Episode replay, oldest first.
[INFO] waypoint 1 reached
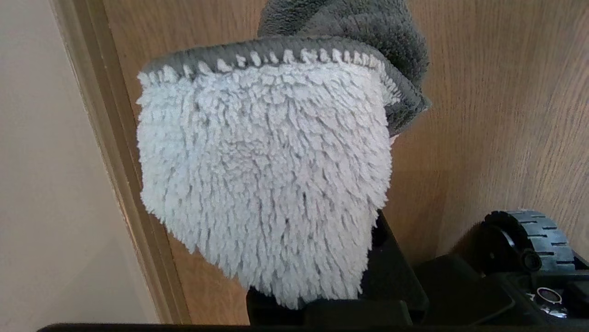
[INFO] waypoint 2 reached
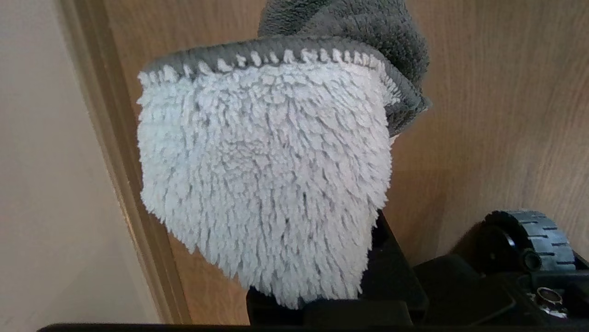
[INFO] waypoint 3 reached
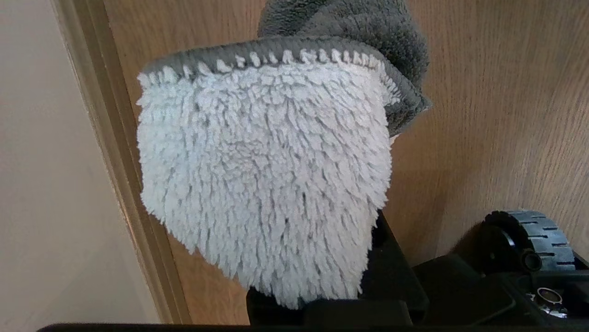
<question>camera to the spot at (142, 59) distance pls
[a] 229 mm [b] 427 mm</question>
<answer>[b] 427 mm</answer>
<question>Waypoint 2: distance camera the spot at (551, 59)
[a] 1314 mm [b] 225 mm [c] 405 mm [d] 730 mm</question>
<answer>[c] 405 mm</answer>
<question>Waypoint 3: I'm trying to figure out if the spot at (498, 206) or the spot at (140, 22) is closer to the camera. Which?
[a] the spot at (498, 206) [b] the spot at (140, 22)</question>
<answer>[b] the spot at (140, 22)</answer>
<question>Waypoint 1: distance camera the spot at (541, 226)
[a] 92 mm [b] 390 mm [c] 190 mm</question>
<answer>[b] 390 mm</answer>
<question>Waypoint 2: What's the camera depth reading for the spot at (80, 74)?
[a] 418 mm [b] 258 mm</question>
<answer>[a] 418 mm</answer>
